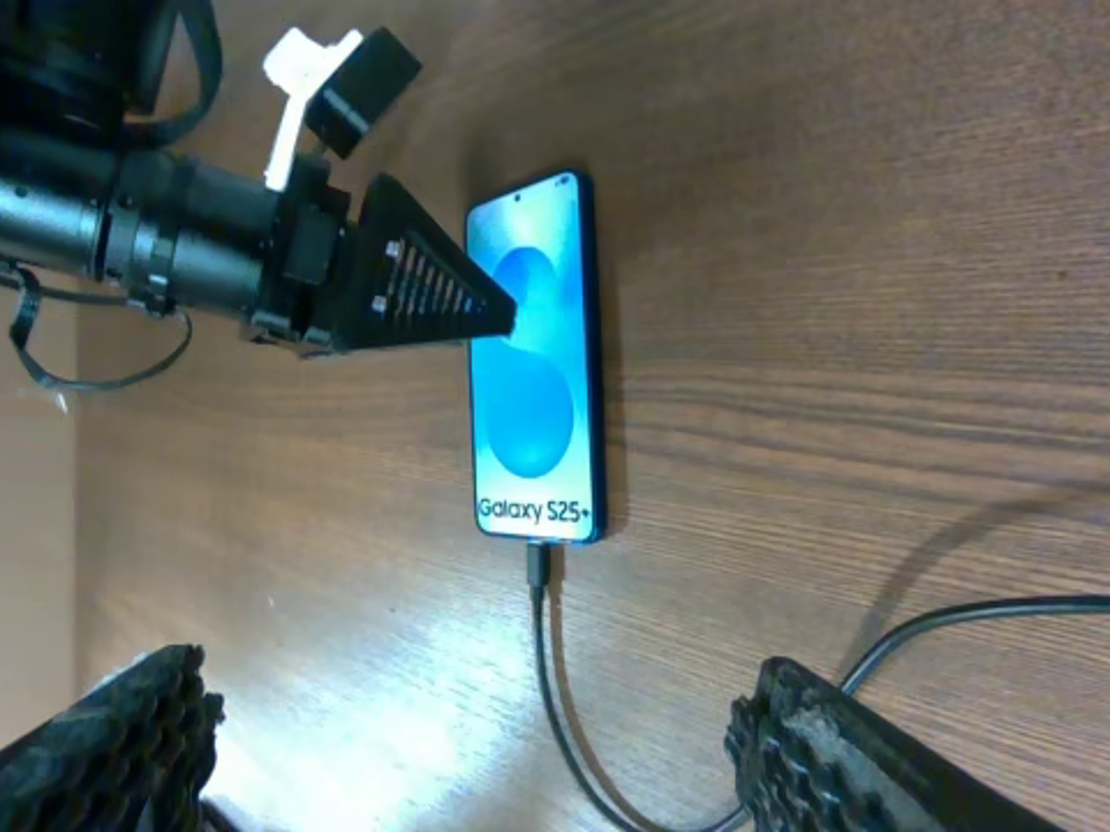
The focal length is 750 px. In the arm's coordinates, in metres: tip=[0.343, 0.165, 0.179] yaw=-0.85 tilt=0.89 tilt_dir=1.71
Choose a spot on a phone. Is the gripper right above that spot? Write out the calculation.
Phone: at (528, 229)
Going straight down, the gripper lands at: (935, 537)
Error right in the picture ≈ -0.158 m
Error up in the picture ≈ 0.120 m
Picture right, in the arm's axes = (cos(yaw), sin(yaw)) = (cos(-0.85), sin(-0.85)) = (0.660, -0.751)
Picture up, in the arm's axes = (-sin(yaw), cos(yaw)) = (0.751, 0.660)
Move = error right × picture right + error up × picture up = -0.158 × (0.660, -0.751) + 0.120 × (0.751, 0.660) = (-0.014, 0.198) m
Goal = tip + move = (0.343, 0.165) + (-0.014, 0.198) = (0.329, 0.363) m
Distance to move = √((-0.014)² + 0.198²) = 0.198 m
Lined up (within 0.02 m)? 0.198 ≥ 0.02, so no
